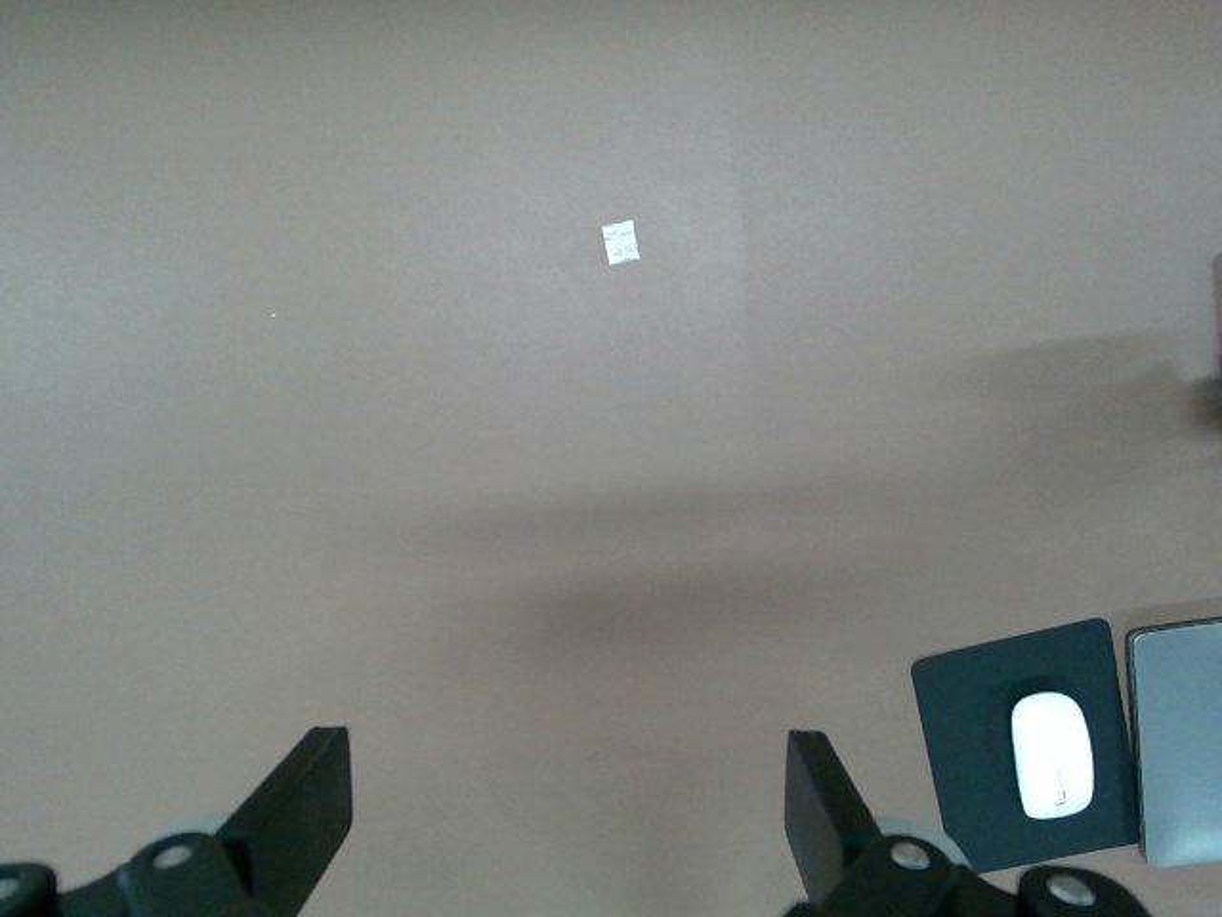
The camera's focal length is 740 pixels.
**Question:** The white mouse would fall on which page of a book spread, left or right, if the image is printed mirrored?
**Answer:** Left

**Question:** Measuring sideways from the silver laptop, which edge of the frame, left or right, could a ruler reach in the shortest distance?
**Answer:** Right

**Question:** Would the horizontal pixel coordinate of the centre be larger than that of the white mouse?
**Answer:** No

